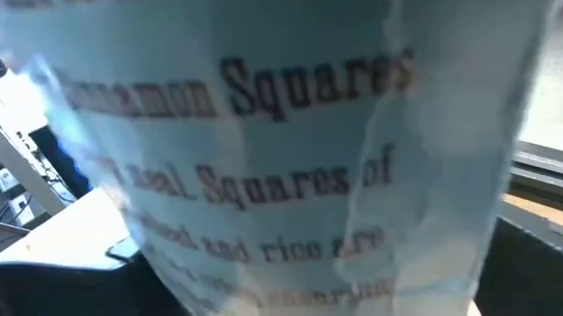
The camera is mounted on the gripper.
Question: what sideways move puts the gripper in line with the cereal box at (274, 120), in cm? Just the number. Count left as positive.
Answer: 1.3

